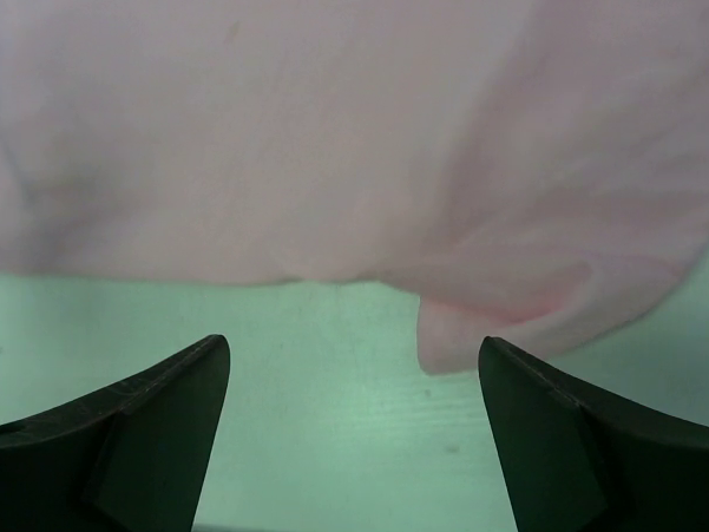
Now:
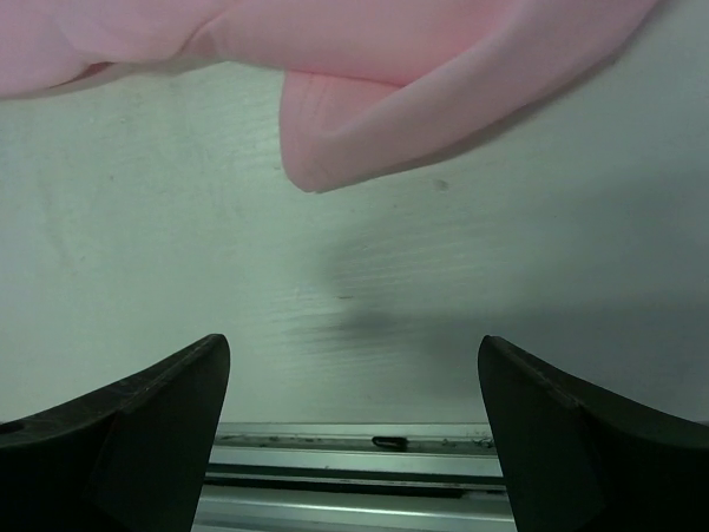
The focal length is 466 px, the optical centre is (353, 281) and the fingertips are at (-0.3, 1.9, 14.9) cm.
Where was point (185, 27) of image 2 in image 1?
[358, 265]
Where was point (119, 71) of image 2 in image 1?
[303, 281]
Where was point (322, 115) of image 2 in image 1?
[447, 328]
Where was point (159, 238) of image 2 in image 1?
[311, 391]
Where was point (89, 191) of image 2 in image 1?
[261, 352]
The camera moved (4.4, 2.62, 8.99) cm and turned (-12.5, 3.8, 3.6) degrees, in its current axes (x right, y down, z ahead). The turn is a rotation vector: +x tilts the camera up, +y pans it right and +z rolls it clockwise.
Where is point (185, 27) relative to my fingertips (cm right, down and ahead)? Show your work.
In image 1: (358, 265)
Lens distortion: small
Without the rotation = (358, 265) rotated by (12.5, -3.8, -3.6) degrees = (322, 161)
Disparity in x = 322 - 185 = 137 px
Pixels from centre = 322 - 353 = -31 px
Depth = (focal length · move right - pixels from centre · move ahead) / disparity = (466 · 4.4 - (-31) · 8.99) / 137 = (2050.4 - (-278.69)) / 137 = 2329.09 / 137 = 17.0 cm
Right of the camera ≈ -6.2 cm
Down from the camera ≈ -9.4 cm
From the fingertips = (right, down, depth) - fingertips = (-6.2, -9.4, 17.0) - (-0.3, 1.9, 14.9) = (-5.9, -11.3, 2.1) cm
Between the fingers? no
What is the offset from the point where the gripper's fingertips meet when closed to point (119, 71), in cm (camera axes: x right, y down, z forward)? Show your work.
In image 1: (303, 281)
Lens distortion: small
Without the rotation = (303, 281) rotated by (12.5, -3.8, -3.6) degrees = (267, 182)
Disparity in x = 267 - 119 = 148 px
Pixels from centre = 267 - 353 = -86 px
Depth = (focal length · move right - pixels from centre · move ahead) / disparity = (466 · 4.4 - (-86) · 8.99) / 148 = (2050.4 - (-773.14)) / 148 = 2823.54 / 148 = 19.1 cm
Right of the camera = (x - centre x) · depth / focal length = (119 - 353) · 19.1 / 466 = -9.6 cm
Down from the camera = (y - centre y) · depth / focal length = (71 - 281) · 19.1 / 466 = -8.6 cm
From the fingertips = (right, down, depth) - fingertips = (-9.6, -8.6, 19.1) - (-0.3, 1.9, 14.9) = (-9.3, -10.5, 4.2) cm
Between the fingers? no
